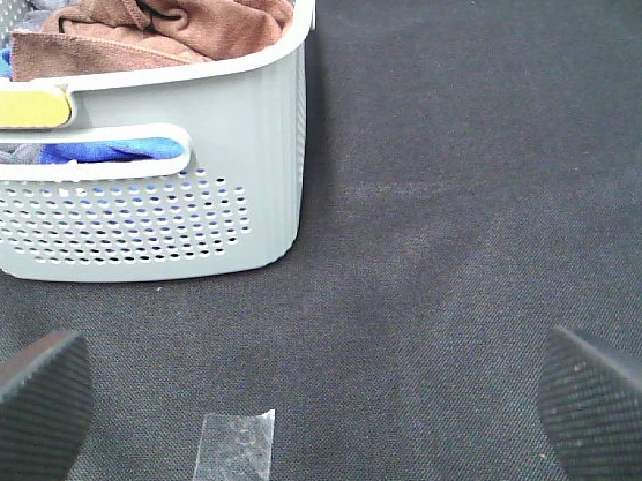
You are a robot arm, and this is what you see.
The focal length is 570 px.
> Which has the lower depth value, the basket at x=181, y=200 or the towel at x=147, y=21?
The basket is closer.
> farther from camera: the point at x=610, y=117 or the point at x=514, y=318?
The point at x=610, y=117 is more distant.
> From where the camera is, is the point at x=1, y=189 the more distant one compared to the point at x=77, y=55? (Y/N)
N
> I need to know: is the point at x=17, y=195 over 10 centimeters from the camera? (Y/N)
Y
